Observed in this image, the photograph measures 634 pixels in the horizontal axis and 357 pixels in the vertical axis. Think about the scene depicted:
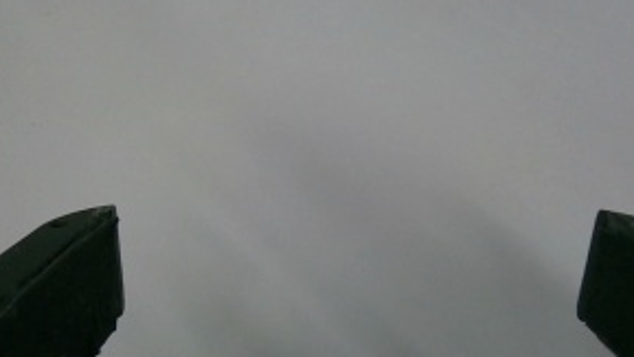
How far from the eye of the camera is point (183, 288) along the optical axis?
147 millimetres

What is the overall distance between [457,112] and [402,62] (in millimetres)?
34

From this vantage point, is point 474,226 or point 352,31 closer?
point 474,226

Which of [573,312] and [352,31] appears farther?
[352,31]

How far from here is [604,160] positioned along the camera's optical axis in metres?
0.17

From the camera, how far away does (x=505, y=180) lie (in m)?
0.17

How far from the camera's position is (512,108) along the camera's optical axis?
0.604 ft

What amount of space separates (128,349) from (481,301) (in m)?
0.10

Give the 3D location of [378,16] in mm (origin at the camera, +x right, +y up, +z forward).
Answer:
(28, 74, 219)

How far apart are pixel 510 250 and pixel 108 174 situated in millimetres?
141

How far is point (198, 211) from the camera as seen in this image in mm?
163

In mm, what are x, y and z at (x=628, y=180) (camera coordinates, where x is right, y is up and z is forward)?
(106, -1, 164)

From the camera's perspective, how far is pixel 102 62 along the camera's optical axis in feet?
0.68

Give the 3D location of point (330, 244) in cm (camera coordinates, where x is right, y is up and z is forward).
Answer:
(0.4, -2.1, 15.4)

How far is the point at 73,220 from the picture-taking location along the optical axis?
8.3 centimetres

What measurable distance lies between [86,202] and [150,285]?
43mm

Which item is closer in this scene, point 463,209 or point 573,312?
point 573,312

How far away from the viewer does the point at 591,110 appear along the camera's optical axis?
0.598ft

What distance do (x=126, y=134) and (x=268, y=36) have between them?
7.6 centimetres

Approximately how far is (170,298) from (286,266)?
0.04 metres

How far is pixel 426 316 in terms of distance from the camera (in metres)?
0.14

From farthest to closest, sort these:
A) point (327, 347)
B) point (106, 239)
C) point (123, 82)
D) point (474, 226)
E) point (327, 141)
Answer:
1. point (123, 82)
2. point (327, 141)
3. point (474, 226)
4. point (327, 347)
5. point (106, 239)

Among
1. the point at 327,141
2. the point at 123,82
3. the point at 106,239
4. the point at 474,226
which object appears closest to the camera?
the point at 106,239
